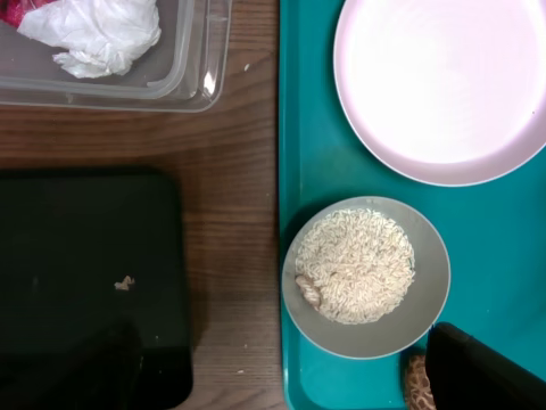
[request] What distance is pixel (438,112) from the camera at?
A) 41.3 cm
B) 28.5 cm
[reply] B
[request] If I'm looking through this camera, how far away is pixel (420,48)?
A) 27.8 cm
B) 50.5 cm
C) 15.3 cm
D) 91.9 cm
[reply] A
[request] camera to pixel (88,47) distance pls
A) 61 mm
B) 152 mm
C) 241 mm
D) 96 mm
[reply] C
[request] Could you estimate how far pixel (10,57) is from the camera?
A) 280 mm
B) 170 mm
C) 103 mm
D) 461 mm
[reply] A
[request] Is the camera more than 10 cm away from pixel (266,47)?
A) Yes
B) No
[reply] A
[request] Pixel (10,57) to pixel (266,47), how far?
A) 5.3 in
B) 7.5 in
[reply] B
